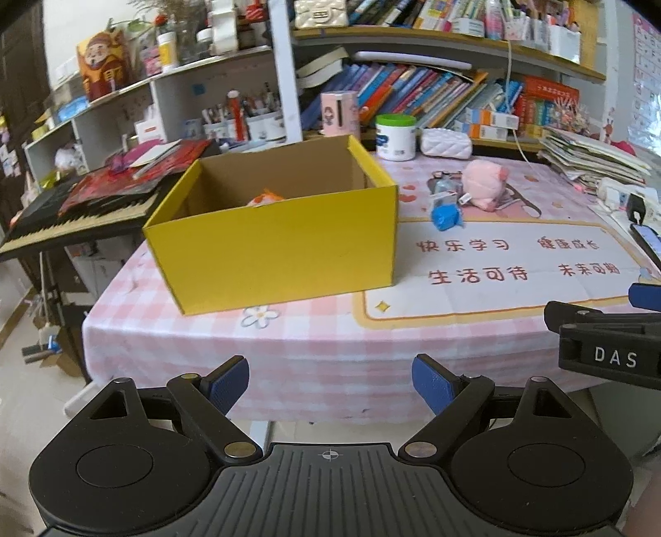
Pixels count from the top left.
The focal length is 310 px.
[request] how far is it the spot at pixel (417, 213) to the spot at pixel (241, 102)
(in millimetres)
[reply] 713 millimetres
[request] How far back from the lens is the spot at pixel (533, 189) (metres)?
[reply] 0.533 metres
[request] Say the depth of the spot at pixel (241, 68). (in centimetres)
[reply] 82.0 centimetres
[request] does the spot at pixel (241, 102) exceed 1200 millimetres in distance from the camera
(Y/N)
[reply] N
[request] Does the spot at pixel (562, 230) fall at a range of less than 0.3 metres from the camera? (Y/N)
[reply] N
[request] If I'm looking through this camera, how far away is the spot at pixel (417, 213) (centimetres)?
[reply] 45.9 centimetres
